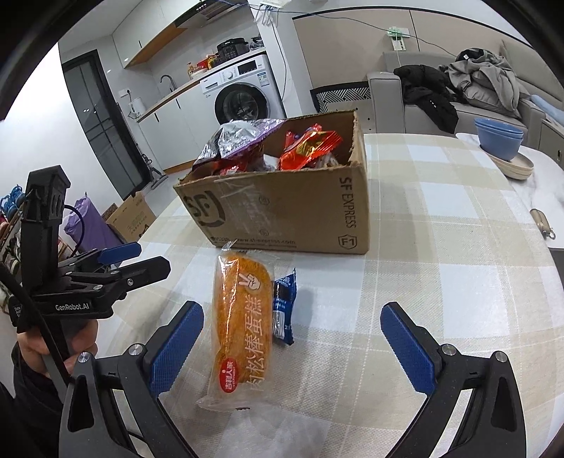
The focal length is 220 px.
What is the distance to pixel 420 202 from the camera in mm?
255

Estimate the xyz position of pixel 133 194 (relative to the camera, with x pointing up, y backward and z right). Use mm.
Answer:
(627, -2148, -2011)

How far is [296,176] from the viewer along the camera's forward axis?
167 mm

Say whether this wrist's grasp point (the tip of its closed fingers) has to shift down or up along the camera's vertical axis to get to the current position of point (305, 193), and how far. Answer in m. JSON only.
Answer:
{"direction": "up", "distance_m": 0.079}

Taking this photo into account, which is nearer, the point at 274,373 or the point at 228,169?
the point at 274,373

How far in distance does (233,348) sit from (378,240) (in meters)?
0.186

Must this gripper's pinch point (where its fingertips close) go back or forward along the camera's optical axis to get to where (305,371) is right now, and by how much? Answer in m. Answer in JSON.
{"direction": "forward", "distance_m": 0.025}

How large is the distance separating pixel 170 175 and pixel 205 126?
98.9 centimetres

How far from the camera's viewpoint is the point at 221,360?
4.90 inches

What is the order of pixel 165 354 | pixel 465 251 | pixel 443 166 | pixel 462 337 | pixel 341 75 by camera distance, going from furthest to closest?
pixel 341 75 > pixel 443 166 > pixel 465 251 > pixel 462 337 > pixel 165 354

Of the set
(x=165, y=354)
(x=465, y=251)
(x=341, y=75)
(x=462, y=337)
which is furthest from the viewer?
(x=341, y=75)

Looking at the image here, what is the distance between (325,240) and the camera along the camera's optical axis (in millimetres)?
218

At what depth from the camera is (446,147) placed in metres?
0.350

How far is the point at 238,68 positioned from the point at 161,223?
1649 millimetres

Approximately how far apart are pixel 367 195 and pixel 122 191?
9.478ft

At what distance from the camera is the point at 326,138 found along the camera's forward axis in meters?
0.174

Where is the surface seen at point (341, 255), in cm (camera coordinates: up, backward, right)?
(-1.2, -23.0, 5.4)

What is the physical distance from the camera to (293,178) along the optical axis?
0.555 feet

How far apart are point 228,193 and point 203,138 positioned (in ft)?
7.289

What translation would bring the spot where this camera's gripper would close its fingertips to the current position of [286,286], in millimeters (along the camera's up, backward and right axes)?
(-2, -64, -6)

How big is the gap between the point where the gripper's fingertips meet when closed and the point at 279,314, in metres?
0.053

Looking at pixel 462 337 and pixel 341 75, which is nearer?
pixel 462 337

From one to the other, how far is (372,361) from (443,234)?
0.169 metres

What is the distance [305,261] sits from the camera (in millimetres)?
237

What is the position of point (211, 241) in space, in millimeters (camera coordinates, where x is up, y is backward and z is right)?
(4, -284, -110)

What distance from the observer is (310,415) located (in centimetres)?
12.7

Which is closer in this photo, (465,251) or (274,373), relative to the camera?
(274,373)
